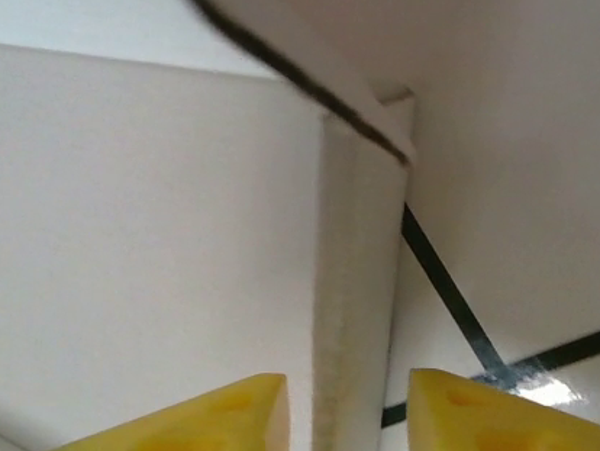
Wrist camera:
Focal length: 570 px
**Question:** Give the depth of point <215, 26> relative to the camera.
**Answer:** 10.8 centimeters

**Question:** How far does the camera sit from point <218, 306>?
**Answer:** 13.1 centimeters

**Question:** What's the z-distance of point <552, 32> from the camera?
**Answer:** 8.3 centimeters

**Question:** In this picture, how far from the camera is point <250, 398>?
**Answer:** 8.2 centimeters

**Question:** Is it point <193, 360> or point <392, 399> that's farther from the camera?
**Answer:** Point <193, 360>

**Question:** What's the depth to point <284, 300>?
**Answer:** 11.9 centimeters

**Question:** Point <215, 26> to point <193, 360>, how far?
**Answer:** 7.7 centimeters

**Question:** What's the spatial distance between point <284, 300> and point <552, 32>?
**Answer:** 7.1 centimeters

